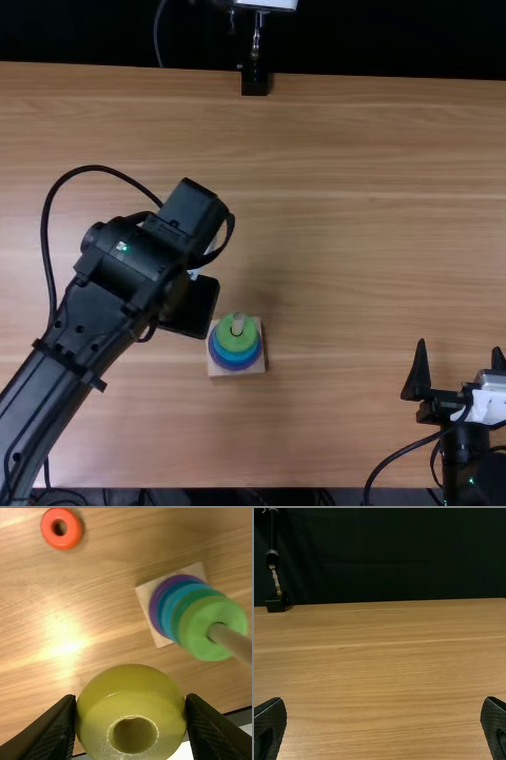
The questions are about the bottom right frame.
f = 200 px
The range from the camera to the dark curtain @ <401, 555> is 65.5 centimeters.
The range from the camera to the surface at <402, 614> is 54.4 centimeters.
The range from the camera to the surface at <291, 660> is 37.7 centimeters.
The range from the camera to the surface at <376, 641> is 43.2 centimeters.
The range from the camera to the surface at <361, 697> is 30.0 centimeters.
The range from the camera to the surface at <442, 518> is 61.1 centimeters.
